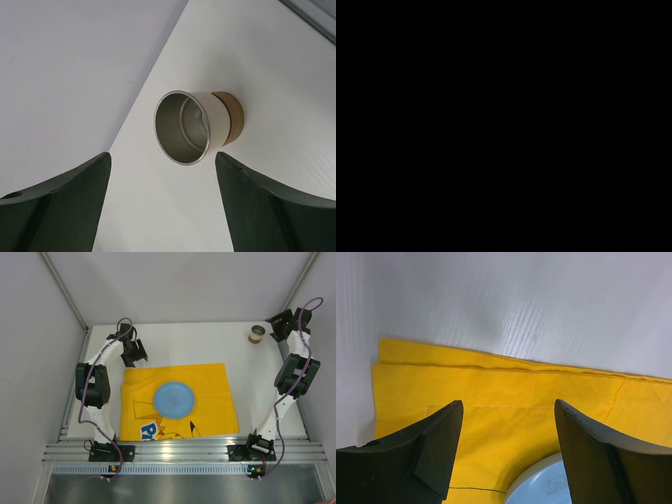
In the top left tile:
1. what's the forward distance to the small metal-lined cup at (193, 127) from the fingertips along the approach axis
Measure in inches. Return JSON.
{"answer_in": 3.5}
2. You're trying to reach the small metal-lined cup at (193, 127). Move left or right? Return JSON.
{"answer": "right"}
